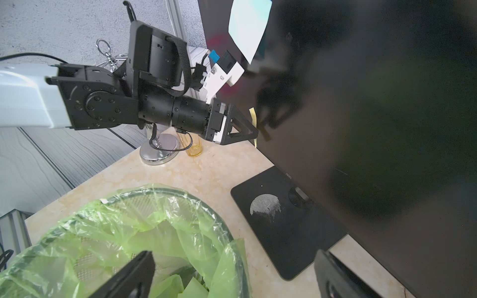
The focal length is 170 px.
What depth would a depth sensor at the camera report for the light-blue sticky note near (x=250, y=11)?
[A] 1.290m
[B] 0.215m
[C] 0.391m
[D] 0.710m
[B]
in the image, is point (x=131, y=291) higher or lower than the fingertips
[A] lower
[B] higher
[A]
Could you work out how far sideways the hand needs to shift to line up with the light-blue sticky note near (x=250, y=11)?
0.017m right.
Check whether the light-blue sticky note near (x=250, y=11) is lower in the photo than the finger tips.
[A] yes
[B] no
[B]
